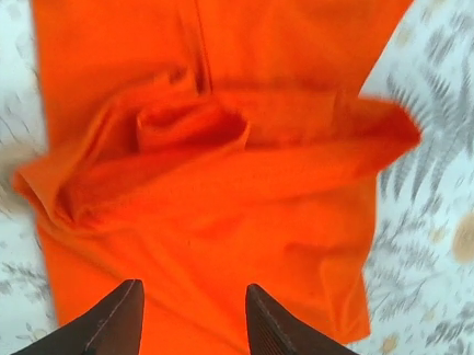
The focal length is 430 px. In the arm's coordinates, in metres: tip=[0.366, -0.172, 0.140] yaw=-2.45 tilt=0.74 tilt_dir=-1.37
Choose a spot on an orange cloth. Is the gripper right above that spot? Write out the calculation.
Orange cloth: pixel (215, 160)
Going straight down, the gripper lands at: (126, 234)
Offset right in the picture ≈ 0.045 m
Offset up in the picture ≈ 0.040 m
Picture right, in the arm's axes = (cos(yaw), sin(yaw)) = (cos(-2.45), sin(-2.45)) = (-0.770, -0.638)
Picture up, in the arm's axes = (-sin(yaw), cos(yaw)) = (0.638, -0.770)
Move = offset right × picture right + offset up × picture up = 0.045 × (-0.770, -0.638) + 0.040 × (0.638, -0.770) = (-0.009, -0.060) m
New position = tip + move = (0.366, -0.172) + (-0.009, -0.060) = (0.357, -0.232) m
Distance to move = √((-0.009)² + (-0.060)²) = 0.061 m
Lined up (within 0.02 m)? 0.061 ≥ 0.02, so no
